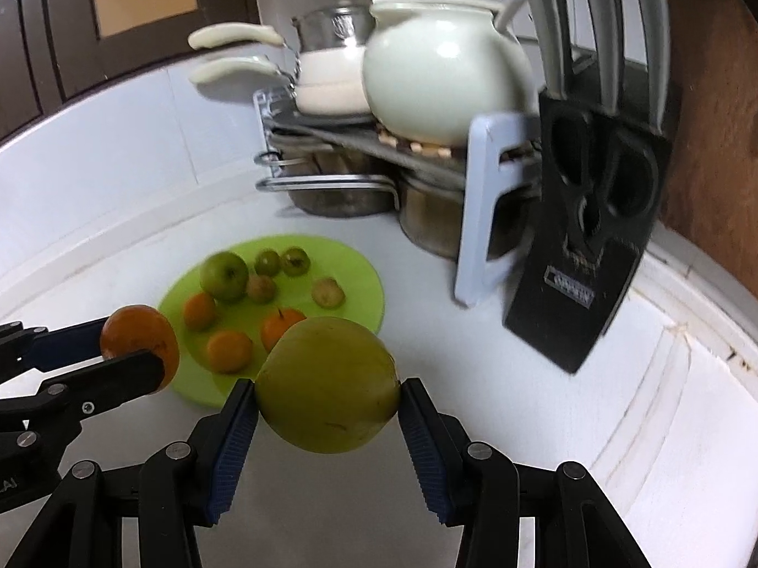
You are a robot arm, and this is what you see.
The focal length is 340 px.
Q1. Suppose you list the objects from nearest to farthest relative to the camera. Is the green apple at column 223, row 271 listed later than the yellow-green fruit at column 327, row 386?
a. no b. yes
A1. b. yes

Q2. If the camera's far clipping plane were pulled steadily inward, which of the green apple at column 223, row 271 or the yellow-green fruit at column 327, row 386 would get clipped first?
a. the yellow-green fruit b. the green apple
A2. b. the green apple

Q3. Which way should a wrist camera swing, right or left, to re-center its view from the orange at column 131, row 328 to the yellow-green fruit at column 327, row 386?
a. right b. left
A3. a. right

Q4. Which direction should the orange at column 131, row 328 be nudged, right or left, to bring it sideways toward the yellow-green fruit at column 327, row 386 in the picture?
a. left b. right
A4. b. right

